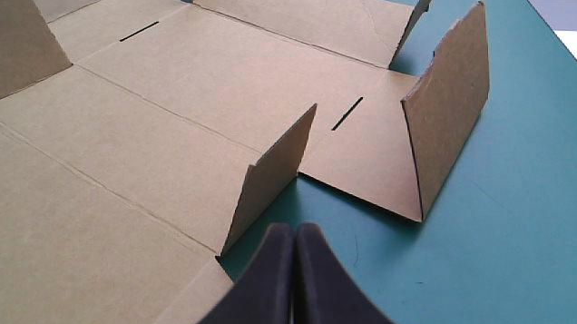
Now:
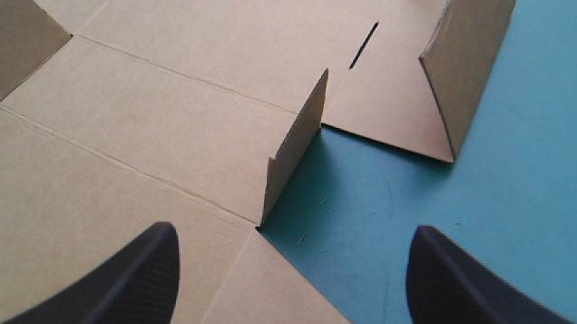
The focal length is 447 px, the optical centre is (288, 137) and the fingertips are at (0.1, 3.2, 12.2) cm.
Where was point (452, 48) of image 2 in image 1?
[430, 107]
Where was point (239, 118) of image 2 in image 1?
[219, 156]
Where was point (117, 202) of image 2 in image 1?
[75, 214]
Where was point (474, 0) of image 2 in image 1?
[452, 75]
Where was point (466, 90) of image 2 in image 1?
[439, 154]
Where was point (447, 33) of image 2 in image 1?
[427, 90]
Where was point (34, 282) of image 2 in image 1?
out of view
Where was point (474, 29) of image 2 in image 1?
[451, 102]
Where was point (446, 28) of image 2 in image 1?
[427, 86]
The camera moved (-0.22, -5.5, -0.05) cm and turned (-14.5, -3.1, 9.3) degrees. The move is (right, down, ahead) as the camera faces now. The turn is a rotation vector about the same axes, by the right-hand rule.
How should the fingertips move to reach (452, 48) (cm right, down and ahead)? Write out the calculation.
In image 1: (430, 107)
Lens distortion: small
Without the rotation = (430, 107) rotated by (14.5, 3.1, -9.3) degrees = (449, -40)
Disparity in y = -40 - 48 = -88 px
Pixels from centre = -40 - 137 = -177 px
Depth = (focal length × move down - pixels from centre × move ahead) / disparity = (447 × (-5.5) - (-177) × (-0.05)) / (-88) = (-2458.5 - 8.85) / (-88) = -2467.35 / (-88) = 28.0 cm
Right of the camera = (x - centre x) × depth / focal length = (452 - 288) × 28.0 / 447 = 10.3 cm
Down from the camera = (y - centre y) × depth / focal length = (48 - 137) × 28.0 / 447 = -5.6 cm
Offset = (right, down, depth) - fingertips = (10.3, -5.6, 28.0) - (0.1, 3.2, 12.2) = (10.2, -8.8, 15.8) cm
Between the fingers? no
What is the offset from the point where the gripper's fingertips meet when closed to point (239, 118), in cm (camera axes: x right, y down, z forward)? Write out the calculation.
In image 1: (219, 156)
Lens distortion: small
Without the rotation = (219, 156) rotated by (14.5, 3.1, -9.3) degrees = (237, 51)
Disparity in y = 51 - 118 = -67 px
Pixels from centre = 51 - 137 = -86 px
Depth = (focal length × move down - pixels from centre × move ahead) / disparity = (447 × (-5.5) - (-86) × (-0.05)) / (-67) = (-2458.5 - 4.3) / (-67) = -2462.8 / (-67) = 36.8 cm
Right of the camera = (x - centre x) × depth / focal length = (239 - 288) × 36.8 / 447 = -4.0 cm
Down from the camera = (y - centre y) × depth / focal length = (118 - 137) × 36.8 / 447 = -1.6 cm
Offset = (right, down, depth) - fingertips = (-4.0, -1.6, 36.8) - (0.1, 3.2, 12.2) = (-4.1, -4.8, 24.6) cm
Between the fingers? no
